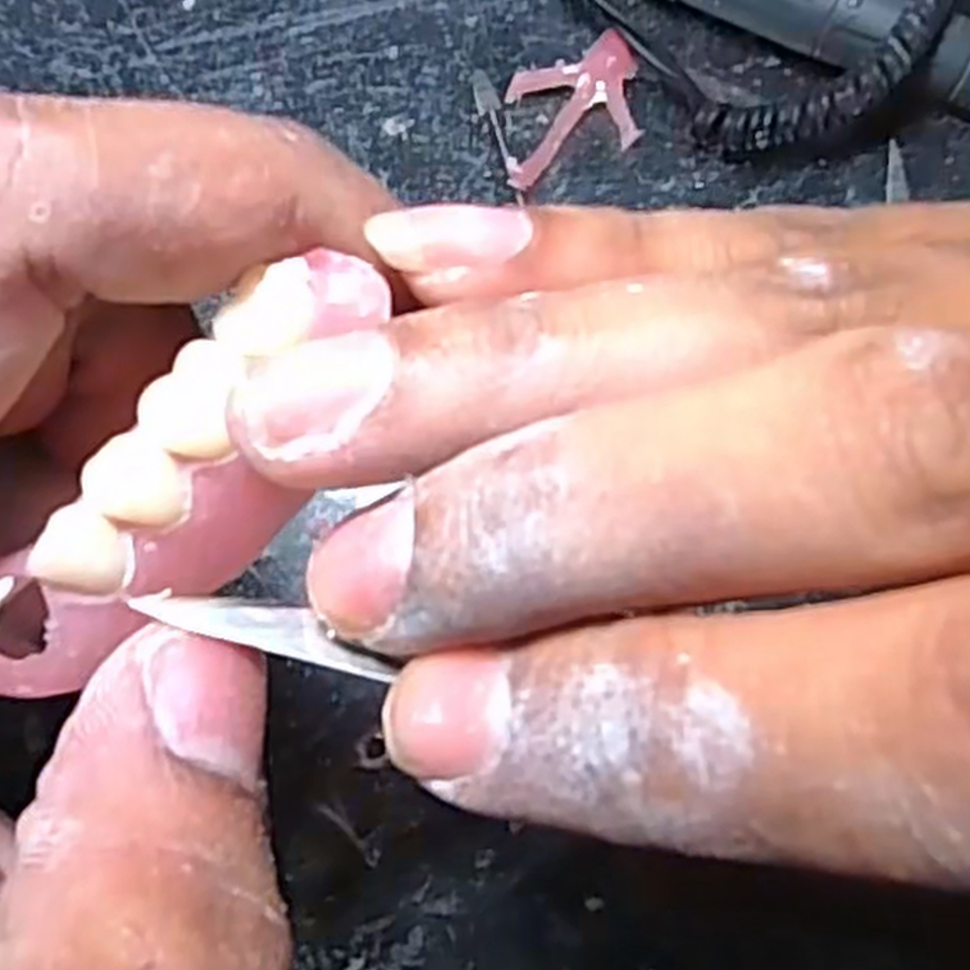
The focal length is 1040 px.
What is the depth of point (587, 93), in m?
0.26
